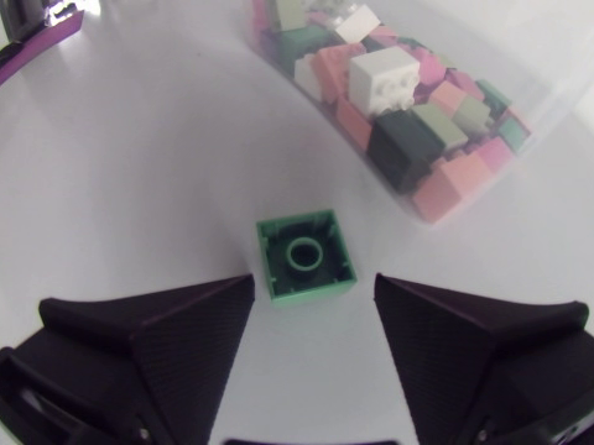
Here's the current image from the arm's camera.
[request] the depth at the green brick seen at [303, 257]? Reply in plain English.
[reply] About 11.0 centimeters from the camera.
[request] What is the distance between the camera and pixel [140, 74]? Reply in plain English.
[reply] Around 19.7 centimeters.
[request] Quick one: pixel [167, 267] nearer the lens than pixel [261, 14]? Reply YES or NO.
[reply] YES
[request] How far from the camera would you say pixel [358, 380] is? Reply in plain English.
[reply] Close to 10.1 centimeters.
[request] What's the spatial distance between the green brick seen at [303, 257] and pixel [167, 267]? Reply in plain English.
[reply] approx 6.4 centimeters
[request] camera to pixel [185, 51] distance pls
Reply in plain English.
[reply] Roughly 21.6 centimeters.
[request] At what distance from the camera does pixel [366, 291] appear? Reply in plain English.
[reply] Approximately 12.0 centimeters.
